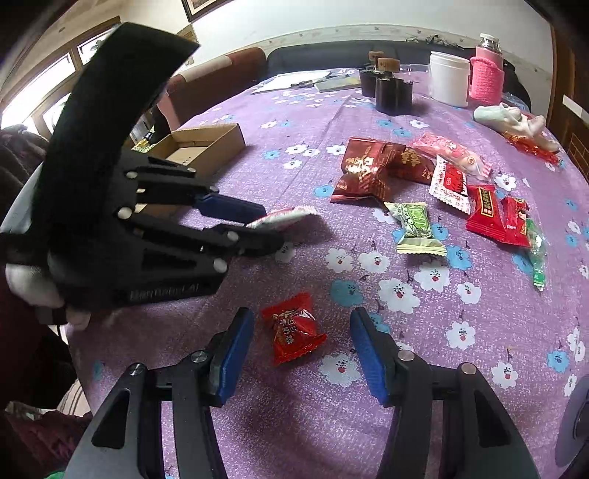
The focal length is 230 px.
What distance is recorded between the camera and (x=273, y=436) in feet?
0.295

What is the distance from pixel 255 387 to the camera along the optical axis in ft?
0.357

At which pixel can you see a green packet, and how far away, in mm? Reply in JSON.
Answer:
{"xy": [416, 225], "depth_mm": 127}

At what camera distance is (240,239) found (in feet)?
0.426

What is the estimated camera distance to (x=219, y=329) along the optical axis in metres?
0.135

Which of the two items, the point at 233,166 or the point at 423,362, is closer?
the point at 423,362

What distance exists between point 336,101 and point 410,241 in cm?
33.1

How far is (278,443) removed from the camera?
0.286 ft

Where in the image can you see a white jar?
[449,77]

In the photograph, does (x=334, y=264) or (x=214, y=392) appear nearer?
(x=214, y=392)

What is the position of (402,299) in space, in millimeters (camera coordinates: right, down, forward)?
(60, 27, 124)

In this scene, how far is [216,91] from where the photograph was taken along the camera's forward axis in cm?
118.7

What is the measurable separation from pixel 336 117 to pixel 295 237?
22.5 cm

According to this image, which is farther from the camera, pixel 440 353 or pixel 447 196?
pixel 447 196

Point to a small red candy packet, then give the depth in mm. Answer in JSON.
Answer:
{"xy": [295, 328], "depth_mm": 111}

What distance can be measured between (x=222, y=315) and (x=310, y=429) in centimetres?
9.0

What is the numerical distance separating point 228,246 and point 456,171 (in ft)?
0.660

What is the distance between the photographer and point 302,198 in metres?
0.193

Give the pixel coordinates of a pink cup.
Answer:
(485, 79)

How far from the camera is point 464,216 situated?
0.148m

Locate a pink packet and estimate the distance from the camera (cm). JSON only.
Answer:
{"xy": [449, 151], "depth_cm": 17.8}

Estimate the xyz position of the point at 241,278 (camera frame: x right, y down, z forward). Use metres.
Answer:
(-0.041, 0.017, 0.155)
